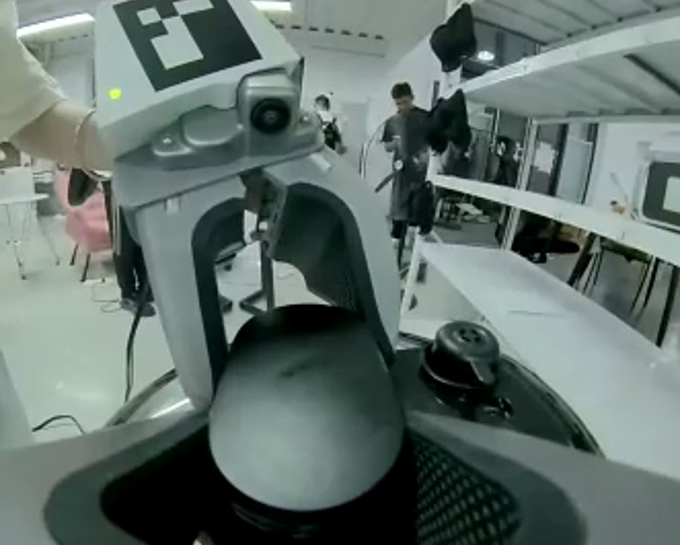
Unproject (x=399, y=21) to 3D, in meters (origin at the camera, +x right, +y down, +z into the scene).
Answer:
(0.794, -3.091, 3.210)

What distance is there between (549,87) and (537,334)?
33.87 inches

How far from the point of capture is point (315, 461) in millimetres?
84

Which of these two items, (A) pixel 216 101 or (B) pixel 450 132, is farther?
(B) pixel 450 132

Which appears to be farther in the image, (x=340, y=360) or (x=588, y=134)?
(x=588, y=134)

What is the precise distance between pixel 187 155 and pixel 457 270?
4.373 ft

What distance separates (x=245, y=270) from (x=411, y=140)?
1736 millimetres

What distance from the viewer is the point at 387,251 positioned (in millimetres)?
148

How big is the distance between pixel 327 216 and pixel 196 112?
0.080 meters

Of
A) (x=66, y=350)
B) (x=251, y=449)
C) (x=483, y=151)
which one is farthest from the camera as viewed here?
(x=483, y=151)

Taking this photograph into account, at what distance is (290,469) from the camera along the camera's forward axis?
8.1 centimetres

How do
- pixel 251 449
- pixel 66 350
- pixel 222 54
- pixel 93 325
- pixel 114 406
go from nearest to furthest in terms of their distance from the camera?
pixel 251 449, pixel 222 54, pixel 114 406, pixel 66 350, pixel 93 325

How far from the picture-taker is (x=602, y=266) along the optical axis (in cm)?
249.5

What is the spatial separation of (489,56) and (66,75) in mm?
6643

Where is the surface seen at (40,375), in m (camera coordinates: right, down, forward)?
(-1.578, 0.565, 1.187)

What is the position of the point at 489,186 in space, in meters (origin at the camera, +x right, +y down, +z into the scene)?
(0.546, -0.309, 1.058)

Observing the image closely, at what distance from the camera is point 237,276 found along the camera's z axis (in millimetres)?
2562

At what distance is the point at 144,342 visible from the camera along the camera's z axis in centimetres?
158.8

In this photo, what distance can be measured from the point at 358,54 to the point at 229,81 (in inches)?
197.16

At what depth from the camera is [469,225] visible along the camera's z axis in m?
4.729

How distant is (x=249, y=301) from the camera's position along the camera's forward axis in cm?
217.6

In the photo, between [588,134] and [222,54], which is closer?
[222,54]

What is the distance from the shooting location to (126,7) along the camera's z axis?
0.295ft
